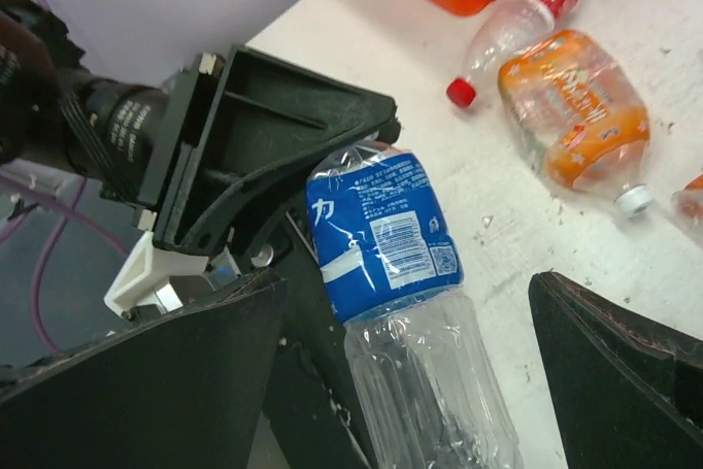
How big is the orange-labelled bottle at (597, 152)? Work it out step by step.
True size ≈ 19.1 cm
Edge pixels: (535, 47), (634, 214)
Size in the image = √((634 − 535)² + (214 − 47)²) = 194 px
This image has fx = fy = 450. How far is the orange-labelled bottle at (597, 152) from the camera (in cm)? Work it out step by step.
Depth = focal length × true size / size in the image = 450 × 19.1 / 194 = 44.3 cm
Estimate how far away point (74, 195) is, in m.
0.667
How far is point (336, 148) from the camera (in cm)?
21.9
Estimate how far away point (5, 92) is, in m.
0.187
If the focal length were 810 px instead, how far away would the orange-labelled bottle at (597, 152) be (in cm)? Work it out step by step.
Depth = focal length × true size / size in the image = 810 × 19.1 / 194 = 79.7 cm
